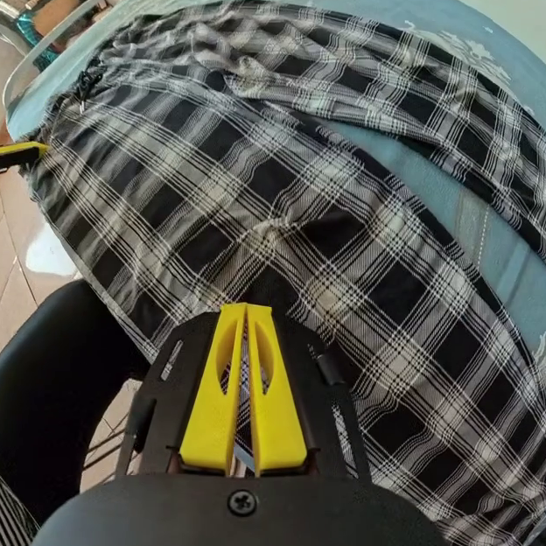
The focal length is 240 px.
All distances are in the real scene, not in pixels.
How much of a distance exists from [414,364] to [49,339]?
0.372 m

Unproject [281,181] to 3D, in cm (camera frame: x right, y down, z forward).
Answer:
(0.9, -8.7, 22.8)

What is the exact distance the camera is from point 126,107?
28.2 cm

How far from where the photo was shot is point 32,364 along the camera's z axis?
17.5 cm

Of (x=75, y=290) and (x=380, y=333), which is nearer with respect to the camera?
(x=380, y=333)

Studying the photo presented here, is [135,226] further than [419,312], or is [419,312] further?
[135,226]

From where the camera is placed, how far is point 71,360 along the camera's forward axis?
0.683 feet

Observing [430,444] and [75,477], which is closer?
[430,444]

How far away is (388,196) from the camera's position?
21.1 centimetres

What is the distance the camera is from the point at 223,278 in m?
0.213

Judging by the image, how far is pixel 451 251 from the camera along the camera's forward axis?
0.630 feet

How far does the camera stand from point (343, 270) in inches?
8.01

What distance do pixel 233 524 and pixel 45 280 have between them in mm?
1479

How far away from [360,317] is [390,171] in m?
0.144

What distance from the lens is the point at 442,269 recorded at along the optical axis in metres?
0.195

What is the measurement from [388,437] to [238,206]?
0.247 m

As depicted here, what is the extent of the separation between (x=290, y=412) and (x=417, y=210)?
0.690 feet

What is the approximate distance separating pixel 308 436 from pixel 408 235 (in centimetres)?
19.8

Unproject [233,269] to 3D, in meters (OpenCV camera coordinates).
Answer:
(-0.035, -0.004, 0.214)

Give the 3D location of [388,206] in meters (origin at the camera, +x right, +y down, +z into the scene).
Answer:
(0.105, -0.063, 0.210)

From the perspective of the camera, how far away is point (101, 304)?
0.794ft
